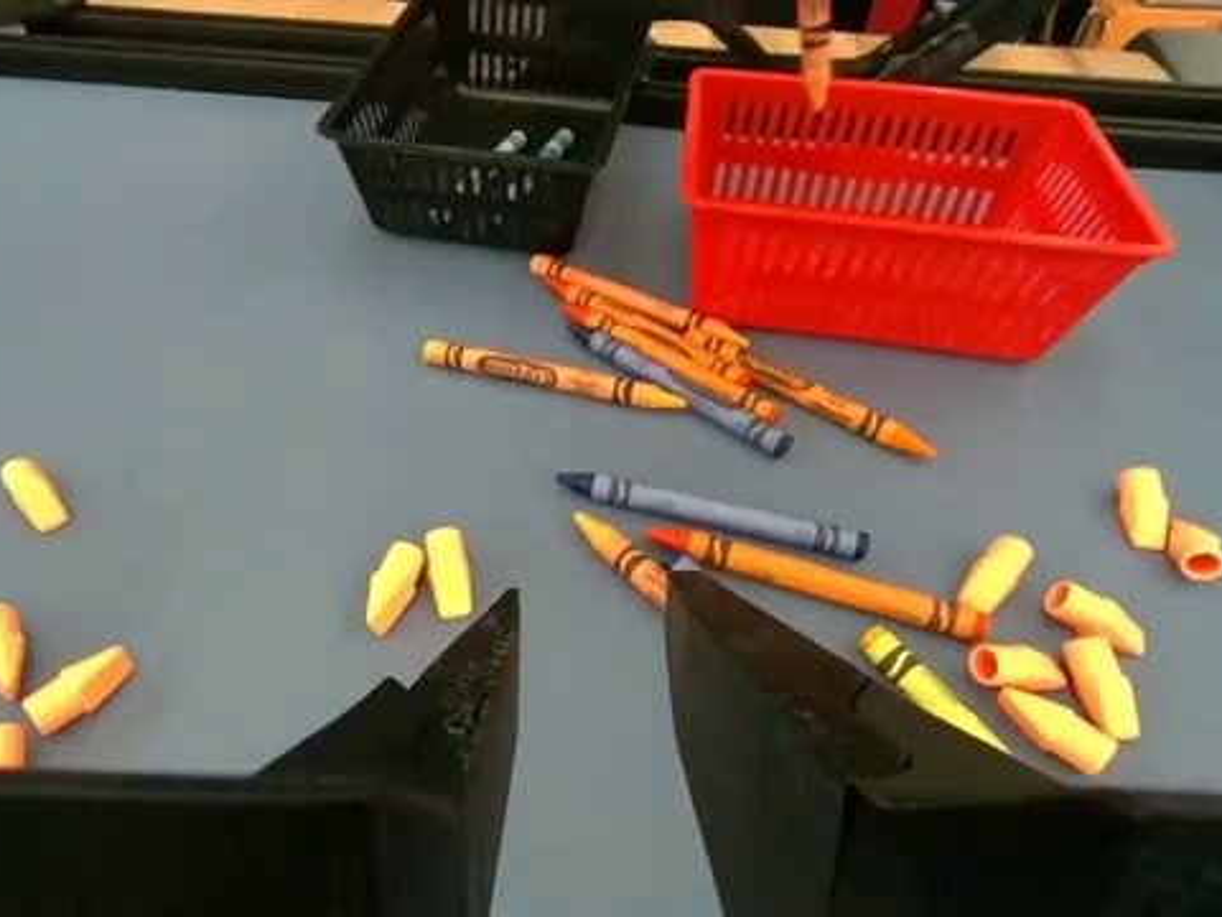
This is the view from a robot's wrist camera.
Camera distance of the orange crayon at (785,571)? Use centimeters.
22.6 cm
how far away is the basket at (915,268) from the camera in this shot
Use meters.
0.274 m
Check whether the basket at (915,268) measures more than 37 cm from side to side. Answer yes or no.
no
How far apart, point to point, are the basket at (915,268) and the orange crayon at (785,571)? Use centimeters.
12.2 cm
